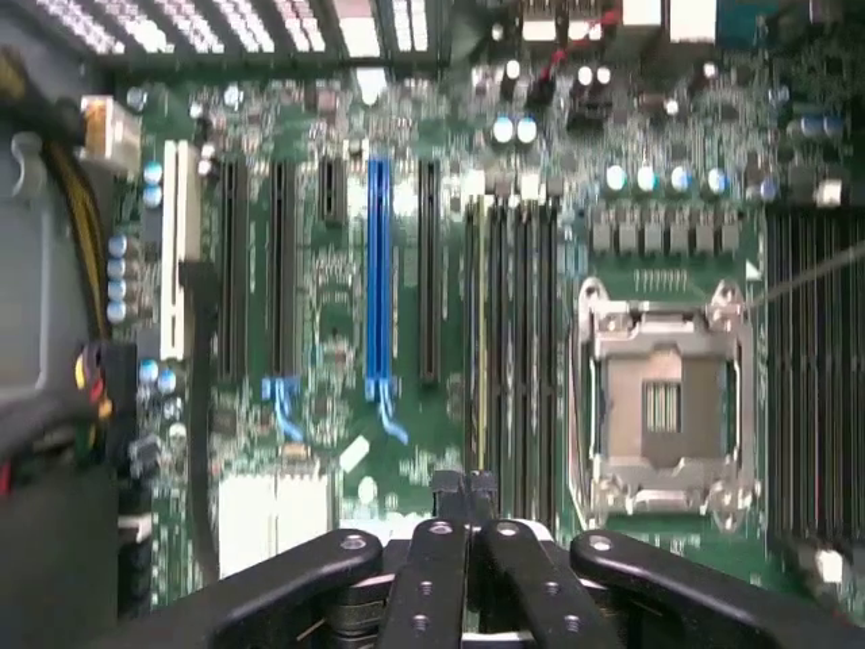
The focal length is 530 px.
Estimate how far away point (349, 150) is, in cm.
22.4
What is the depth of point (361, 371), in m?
0.224
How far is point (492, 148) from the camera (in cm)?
22.4
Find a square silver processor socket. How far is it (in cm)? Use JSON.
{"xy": [662, 379], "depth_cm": 21.8}
